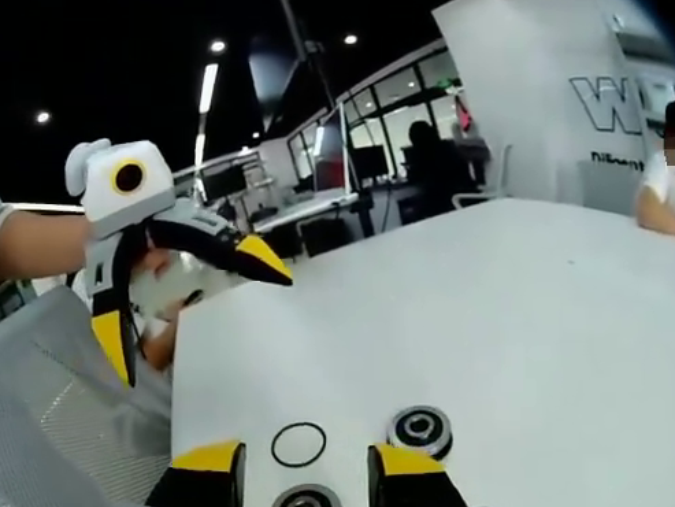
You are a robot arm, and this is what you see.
What's nearer the camera in this picture, pixel column 204, row 377 or pixel column 484, row 347?
pixel column 484, row 347
camera to pixel column 245, row 411 distance pls
Answer in centimeters. Digits only.
21.7
which is nearer, pixel column 457, row 481 or pixel column 332, row 255
pixel column 457, row 481
Between pixel column 160, row 381 and pixel column 289, row 474, which is at greater depth?
pixel column 160, row 381
What distance is there between pixel column 484, row 347 and pixel column 245, row 411, in centimeters? Digits only.
22.5
